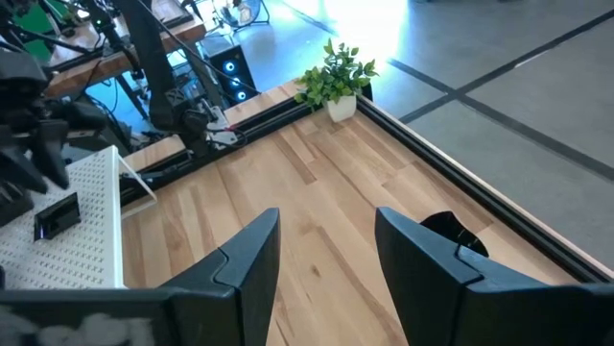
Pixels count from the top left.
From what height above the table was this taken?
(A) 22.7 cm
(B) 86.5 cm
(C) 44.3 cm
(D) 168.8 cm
(C) 44.3 cm

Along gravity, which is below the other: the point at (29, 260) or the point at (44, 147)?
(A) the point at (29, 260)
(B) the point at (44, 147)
(A) the point at (29, 260)

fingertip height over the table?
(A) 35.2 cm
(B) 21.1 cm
(A) 35.2 cm

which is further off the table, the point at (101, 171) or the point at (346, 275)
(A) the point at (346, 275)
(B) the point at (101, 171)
(B) the point at (101, 171)

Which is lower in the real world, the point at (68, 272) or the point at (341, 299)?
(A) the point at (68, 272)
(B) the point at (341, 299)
(B) the point at (341, 299)

